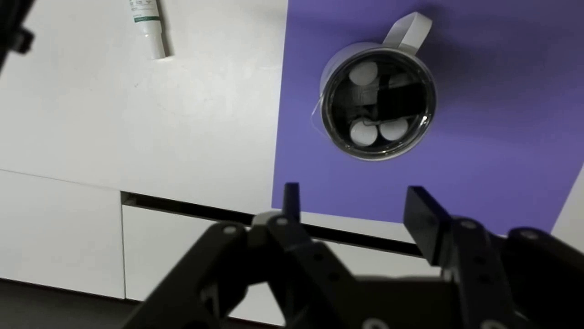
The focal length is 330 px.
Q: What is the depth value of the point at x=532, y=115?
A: 33.9 cm
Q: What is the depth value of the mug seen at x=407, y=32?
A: 24.3 cm
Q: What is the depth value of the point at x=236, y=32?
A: 32.8 cm
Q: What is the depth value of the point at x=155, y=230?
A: 42.6 cm
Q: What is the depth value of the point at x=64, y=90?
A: 36.2 cm
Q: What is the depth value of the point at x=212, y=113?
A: 36.1 cm
